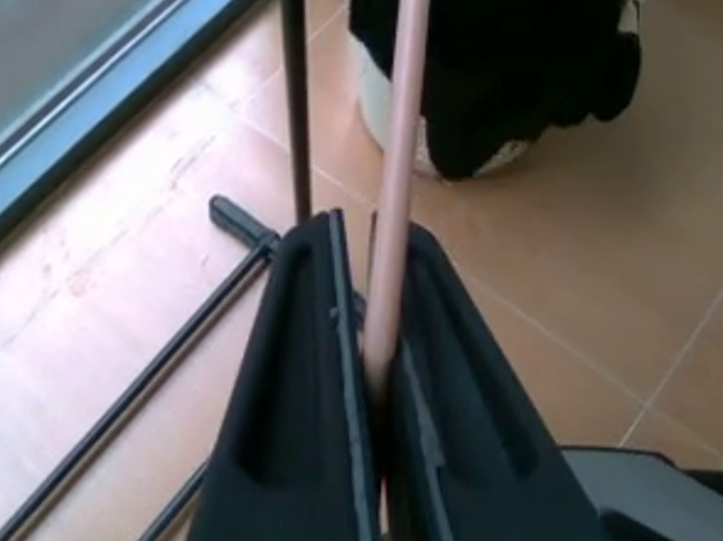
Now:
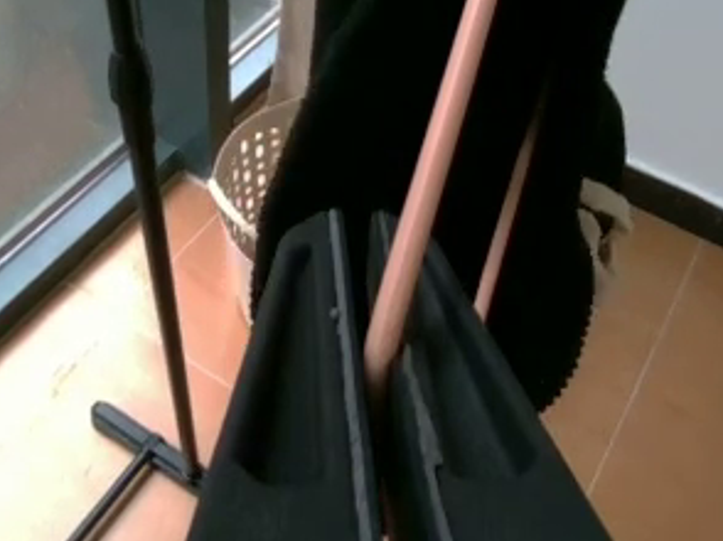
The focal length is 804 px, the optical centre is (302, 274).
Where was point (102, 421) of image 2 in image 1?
[219, 215]
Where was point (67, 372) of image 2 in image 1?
[186, 165]
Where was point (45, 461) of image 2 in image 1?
[164, 250]
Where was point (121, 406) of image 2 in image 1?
[238, 201]
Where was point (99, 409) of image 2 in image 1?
[217, 203]
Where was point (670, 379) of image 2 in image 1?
out of view
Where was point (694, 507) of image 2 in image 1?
out of view
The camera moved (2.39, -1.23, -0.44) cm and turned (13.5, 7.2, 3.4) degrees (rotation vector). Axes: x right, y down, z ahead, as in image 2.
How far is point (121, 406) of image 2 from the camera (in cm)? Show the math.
Match in image 1: (238, 201)
Lens distortion: small
Without the rotation = (238, 201) rotated by (-13.5, -7.2, -3.4) degrees = (135, 399)
Disparity in x = 135 - 121 = 14 px
Pixels from centre = 135 - 302 = -167 px
Depth = (focal length · move right - pixels from centre · move ahead) / disparity = (804 · 2.39 - (-167) · (-0.44)) / 14 = (1921.56 - 73.48) / 14 = 1848.08 / 14 = 132.0 cm
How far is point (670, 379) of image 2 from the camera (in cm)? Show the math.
Match in image 1: out of view, so can't triangulate
Depth ≈ 141.8 cm
